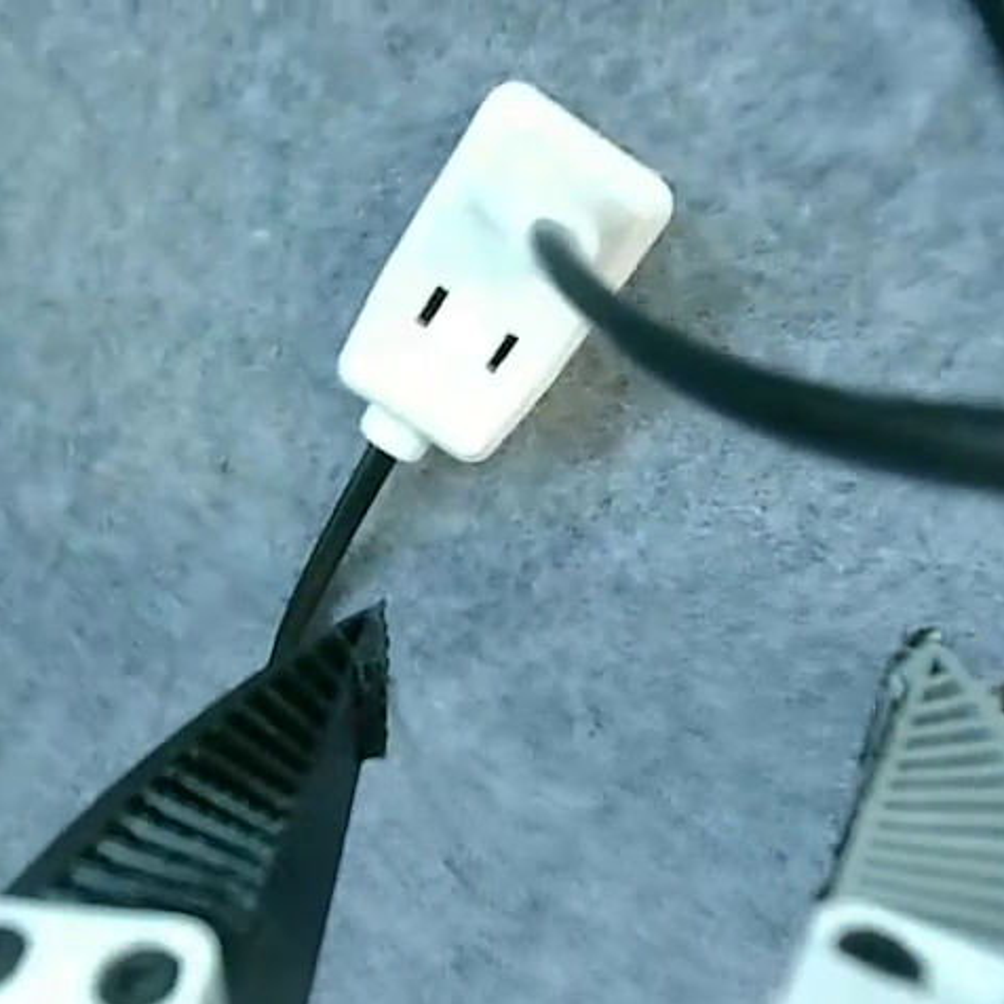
Input: how wide the white socket at x=498, y=277 is?
Output: Around 3.2 centimeters.
Input: The white socket at x=498, y=277: how long?
Output: Around 6.0 centimeters.
Input: From the camera, how far is the white socket at x=498, y=277?
Output: Around 14.7 centimeters.
